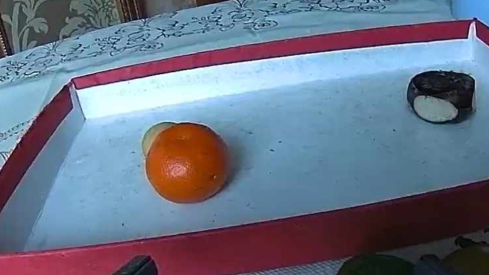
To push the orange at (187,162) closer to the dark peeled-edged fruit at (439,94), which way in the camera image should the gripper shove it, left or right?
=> Right
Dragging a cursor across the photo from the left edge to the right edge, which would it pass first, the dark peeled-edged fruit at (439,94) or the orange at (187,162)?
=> The orange
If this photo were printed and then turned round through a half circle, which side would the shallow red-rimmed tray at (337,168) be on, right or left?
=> Left
